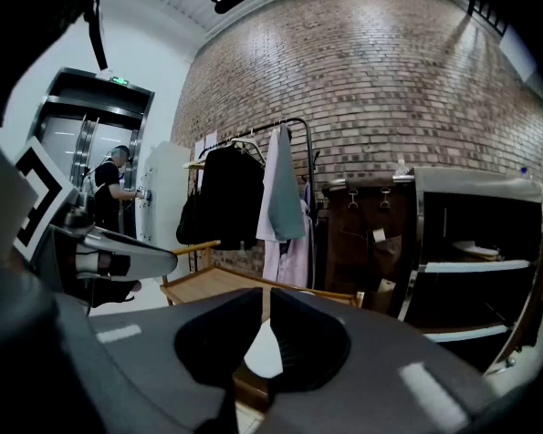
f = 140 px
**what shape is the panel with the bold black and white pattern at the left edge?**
a tilted square

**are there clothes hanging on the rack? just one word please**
yes

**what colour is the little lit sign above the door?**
the little lit sign is green.

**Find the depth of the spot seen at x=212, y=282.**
It's roughly 504 millimeters from the lens.

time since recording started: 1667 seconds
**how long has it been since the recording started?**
it's been 1667 seconds since the recording started.

